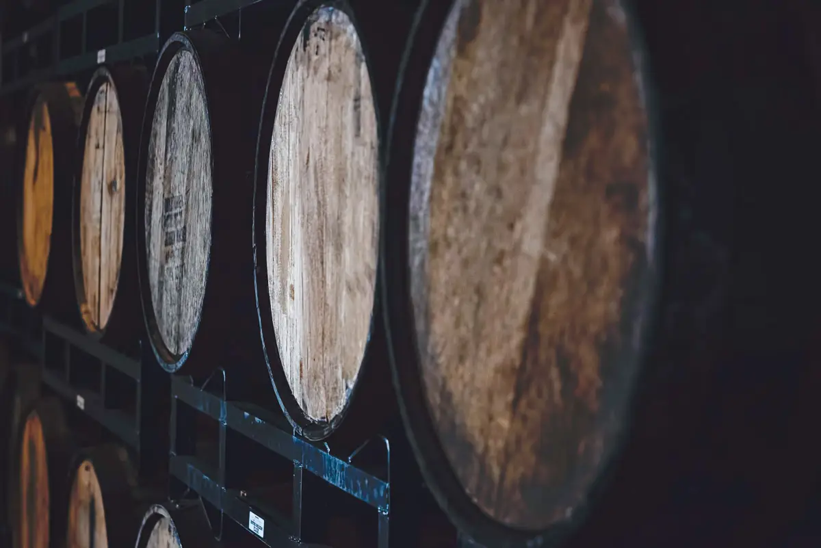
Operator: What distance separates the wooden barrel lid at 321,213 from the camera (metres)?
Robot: Around 1.661 m.
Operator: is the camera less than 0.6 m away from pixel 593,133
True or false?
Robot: false
